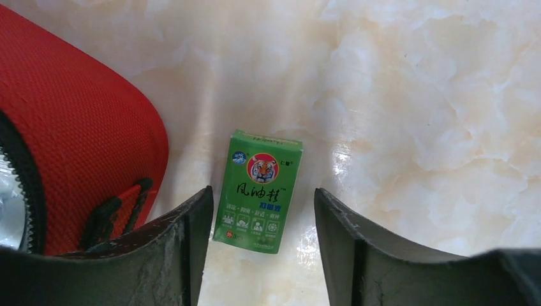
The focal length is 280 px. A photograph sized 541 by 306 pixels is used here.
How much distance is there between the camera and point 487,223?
15.4 cm

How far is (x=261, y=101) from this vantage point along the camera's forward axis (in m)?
0.143

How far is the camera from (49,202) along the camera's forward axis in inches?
2.77

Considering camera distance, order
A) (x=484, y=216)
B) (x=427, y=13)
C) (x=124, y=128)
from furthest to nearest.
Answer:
1. (x=484, y=216)
2. (x=427, y=13)
3. (x=124, y=128)

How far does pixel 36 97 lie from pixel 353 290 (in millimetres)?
106

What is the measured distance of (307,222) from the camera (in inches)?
6.17

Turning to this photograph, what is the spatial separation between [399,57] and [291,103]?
0.189ft

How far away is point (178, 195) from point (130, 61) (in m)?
0.075

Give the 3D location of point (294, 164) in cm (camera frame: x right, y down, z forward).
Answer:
(1.1, 0.5, 13.2)

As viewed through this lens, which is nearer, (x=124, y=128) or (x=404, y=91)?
(x=124, y=128)

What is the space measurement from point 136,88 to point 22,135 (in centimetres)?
8.1

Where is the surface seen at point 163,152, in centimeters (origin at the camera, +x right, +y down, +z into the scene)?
(-5.6, -0.1, 14.2)

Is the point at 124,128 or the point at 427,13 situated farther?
the point at 427,13

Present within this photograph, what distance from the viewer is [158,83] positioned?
0.466 feet

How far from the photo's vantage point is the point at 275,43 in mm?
136

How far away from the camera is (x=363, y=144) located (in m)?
0.146

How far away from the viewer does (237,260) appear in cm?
16.3
